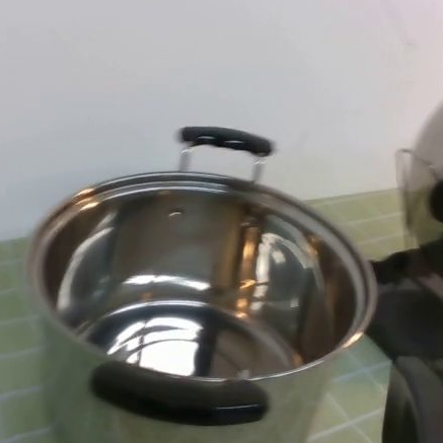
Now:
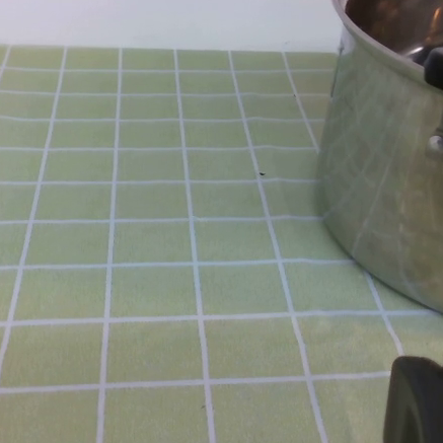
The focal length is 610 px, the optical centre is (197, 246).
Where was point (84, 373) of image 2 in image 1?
out of view
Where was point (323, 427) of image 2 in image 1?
out of view
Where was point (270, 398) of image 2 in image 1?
out of view
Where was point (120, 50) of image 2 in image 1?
out of view
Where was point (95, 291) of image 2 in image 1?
out of view
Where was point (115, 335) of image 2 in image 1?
out of view
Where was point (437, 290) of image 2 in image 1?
out of view
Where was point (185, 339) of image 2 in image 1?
out of view
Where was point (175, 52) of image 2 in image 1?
out of view
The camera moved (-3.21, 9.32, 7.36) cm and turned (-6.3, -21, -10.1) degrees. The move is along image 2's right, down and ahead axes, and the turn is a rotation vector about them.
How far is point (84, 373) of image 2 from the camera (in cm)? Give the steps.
In image 1: out of view, so can't triangulate
Depth: about 29.4 cm
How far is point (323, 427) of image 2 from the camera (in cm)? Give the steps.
In image 1: out of view, so can't triangulate
Depth: about 27.7 cm
